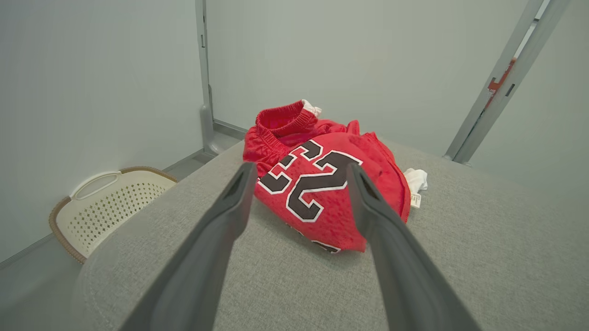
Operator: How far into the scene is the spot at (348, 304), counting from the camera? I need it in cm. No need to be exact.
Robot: 20 cm from the camera.
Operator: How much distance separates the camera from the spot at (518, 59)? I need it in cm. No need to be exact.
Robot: About 55 cm.
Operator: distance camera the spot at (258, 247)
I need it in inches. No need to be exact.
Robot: About 9 in from the camera.
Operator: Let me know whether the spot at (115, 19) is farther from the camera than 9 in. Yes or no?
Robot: yes
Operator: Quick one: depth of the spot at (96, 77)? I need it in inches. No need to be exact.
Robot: About 18 in from the camera.
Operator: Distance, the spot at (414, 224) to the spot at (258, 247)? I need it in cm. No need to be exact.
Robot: Just about 19 cm.
